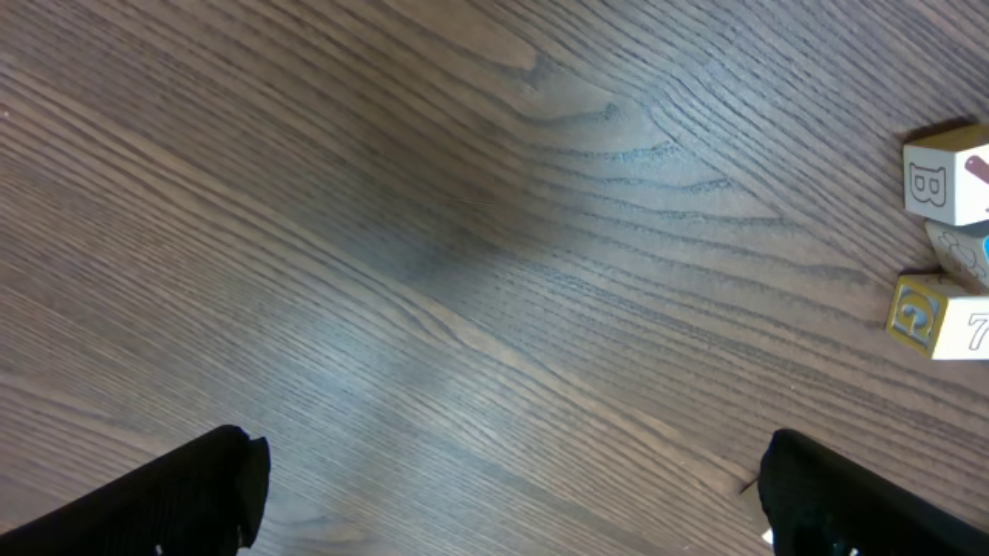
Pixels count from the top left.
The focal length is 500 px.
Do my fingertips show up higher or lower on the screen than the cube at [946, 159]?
Lower.

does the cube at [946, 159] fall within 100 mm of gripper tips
No.

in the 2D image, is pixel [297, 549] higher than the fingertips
No.

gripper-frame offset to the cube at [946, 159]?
Right: 175 mm, up: 29 mm and forward: 123 mm.

